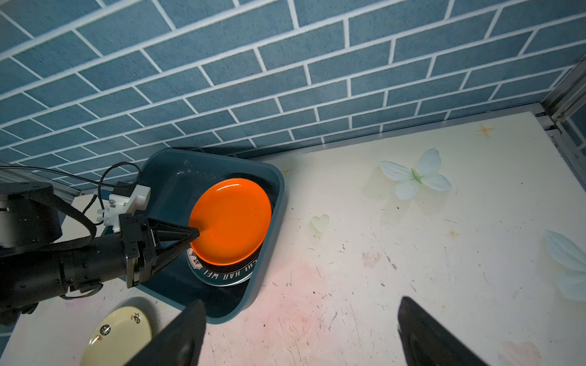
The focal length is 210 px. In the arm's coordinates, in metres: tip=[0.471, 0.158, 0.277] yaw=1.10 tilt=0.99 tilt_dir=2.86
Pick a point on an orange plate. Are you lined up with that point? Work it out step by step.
Orange plate: pixel (230, 212)
Spot straight below the gripper: (342, 309)
Offset right in the image: about -0.188 m
Offset up in the image: about 0.147 m
Image right, in the arm's axes = (cos(yaw), sin(yaw)) = (cos(1.10), sin(1.10)) = (0.454, 0.891)
Image up, in the arm's axes = (-sin(yaw), cos(yaw)) = (-0.891, 0.454)
Move = offset right * image right + offset up * image up = -0.188 * (0.454, 0.891) + 0.147 * (-0.891, 0.454) = (-0.216, -0.101) m
Goal = tip + move = (0.471, 0.158) + (-0.216, -0.101) = (0.255, 0.057) m
Length of the move = sqrt((-0.216)^2 + (-0.101)^2) = 0.238 m
Lined up (within 0.02 m)? 0.238 >= 0.02, so no
